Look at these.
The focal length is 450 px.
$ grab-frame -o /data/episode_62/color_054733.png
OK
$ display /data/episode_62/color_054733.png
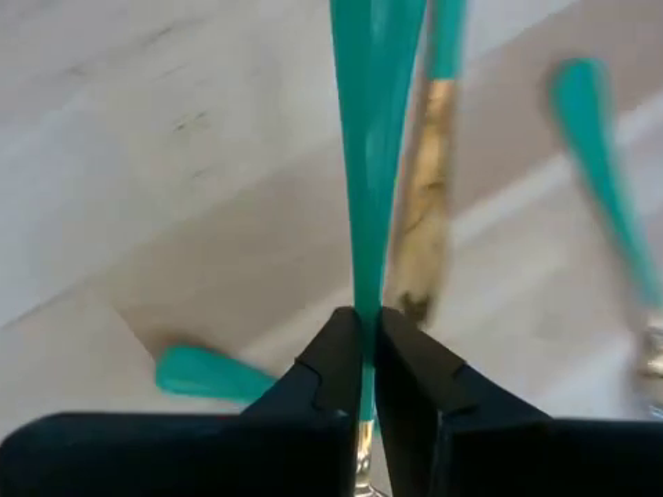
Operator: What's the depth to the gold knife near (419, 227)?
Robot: 6.4 in
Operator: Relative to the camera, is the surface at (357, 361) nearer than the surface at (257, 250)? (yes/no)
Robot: yes
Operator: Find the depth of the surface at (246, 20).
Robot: 5.1 in
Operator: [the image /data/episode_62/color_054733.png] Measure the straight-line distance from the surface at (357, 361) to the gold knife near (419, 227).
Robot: 3.7 in
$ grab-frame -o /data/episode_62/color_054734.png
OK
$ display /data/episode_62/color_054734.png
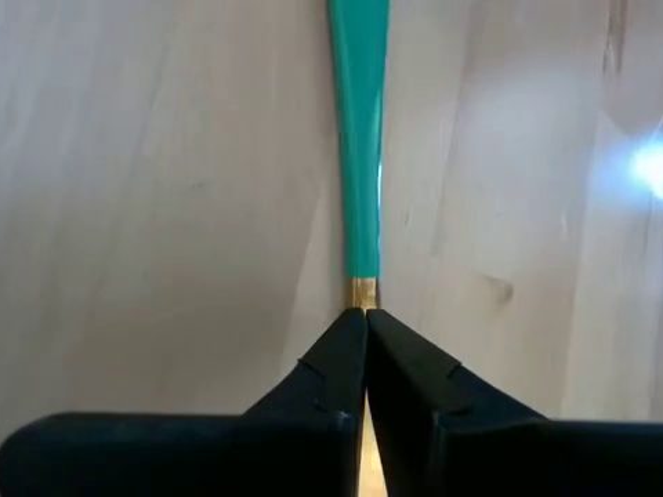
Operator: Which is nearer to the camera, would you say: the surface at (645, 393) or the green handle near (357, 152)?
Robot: the green handle near (357, 152)
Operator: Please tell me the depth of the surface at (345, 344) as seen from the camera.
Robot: 3.3 in
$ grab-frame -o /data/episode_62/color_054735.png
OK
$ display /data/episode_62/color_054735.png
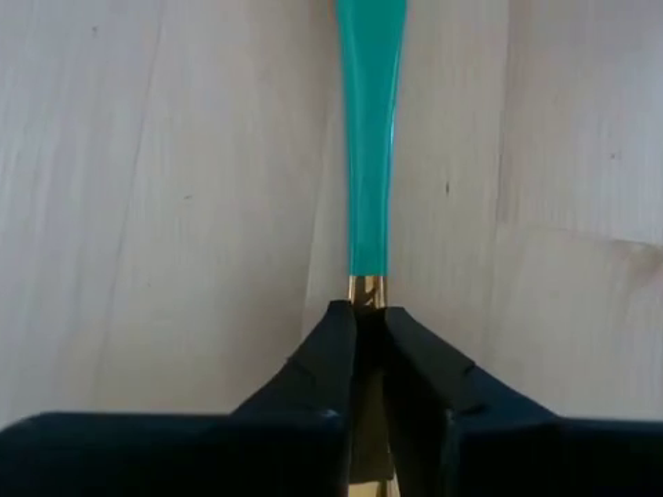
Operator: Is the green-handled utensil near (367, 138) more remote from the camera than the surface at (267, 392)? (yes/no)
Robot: yes
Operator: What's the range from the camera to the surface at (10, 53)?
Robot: 3.3 in
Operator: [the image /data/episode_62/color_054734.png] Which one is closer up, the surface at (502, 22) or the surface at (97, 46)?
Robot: the surface at (97, 46)
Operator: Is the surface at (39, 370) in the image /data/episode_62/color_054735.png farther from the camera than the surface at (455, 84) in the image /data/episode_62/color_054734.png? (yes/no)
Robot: no
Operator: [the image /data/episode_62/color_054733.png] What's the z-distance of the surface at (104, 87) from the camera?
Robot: 4.8 in
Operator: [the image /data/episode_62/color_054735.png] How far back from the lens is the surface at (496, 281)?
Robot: 3.6 in
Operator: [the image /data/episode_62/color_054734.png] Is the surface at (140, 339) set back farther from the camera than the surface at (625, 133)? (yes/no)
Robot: no
